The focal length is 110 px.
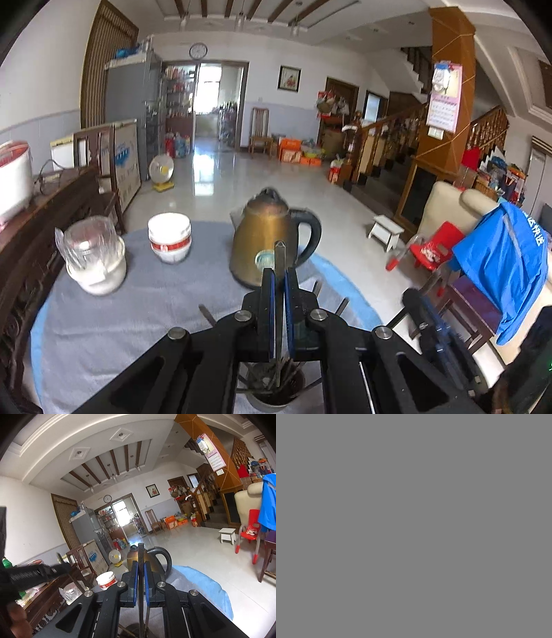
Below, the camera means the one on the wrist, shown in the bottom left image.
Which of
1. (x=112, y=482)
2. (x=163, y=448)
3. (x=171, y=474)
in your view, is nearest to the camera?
(x=163, y=448)

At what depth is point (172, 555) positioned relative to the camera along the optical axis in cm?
201.8

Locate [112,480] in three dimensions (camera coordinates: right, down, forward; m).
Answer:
(-1.101, -2.240, 3.823)

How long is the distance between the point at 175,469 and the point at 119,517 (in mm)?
3655

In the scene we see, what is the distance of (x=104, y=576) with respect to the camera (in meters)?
0.56

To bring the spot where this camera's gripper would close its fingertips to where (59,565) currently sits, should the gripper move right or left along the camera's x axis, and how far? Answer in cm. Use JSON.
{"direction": "left", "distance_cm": 11.9}

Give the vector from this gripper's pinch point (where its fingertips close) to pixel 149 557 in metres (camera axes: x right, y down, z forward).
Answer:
(0.040, 0.058, 0.318)

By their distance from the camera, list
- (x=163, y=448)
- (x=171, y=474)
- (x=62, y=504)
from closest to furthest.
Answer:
(x=62, y=504) → (x=163, y=448) → (x=171, y=474)

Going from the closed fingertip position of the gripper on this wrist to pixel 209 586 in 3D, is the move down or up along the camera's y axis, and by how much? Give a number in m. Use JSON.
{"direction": "down", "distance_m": 0.160}

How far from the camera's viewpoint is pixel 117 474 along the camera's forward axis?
3.43 m

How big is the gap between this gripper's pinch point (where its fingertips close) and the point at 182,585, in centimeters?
37.5

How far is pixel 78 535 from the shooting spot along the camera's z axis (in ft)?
9.05

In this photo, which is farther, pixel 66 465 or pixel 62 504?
pixel 62 504

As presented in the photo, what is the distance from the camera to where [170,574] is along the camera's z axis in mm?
519

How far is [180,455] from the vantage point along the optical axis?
3.61 m

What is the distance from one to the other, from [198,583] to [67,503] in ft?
12.49

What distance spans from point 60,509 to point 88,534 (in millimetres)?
1167

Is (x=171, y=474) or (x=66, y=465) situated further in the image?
(x=171, y=474)

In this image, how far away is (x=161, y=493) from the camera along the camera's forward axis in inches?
178.02

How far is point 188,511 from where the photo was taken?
13.544 feet

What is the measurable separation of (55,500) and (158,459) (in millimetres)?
4162

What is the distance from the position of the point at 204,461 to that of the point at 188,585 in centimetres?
566.2

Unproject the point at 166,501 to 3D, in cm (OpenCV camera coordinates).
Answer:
(124.5, -158.5, 458.6)

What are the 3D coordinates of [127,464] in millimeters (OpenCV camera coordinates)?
(-408, -2418, 3009)

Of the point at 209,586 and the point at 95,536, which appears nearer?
the point at 209,586

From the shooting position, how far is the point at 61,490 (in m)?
2.37

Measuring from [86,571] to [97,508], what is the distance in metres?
3.61
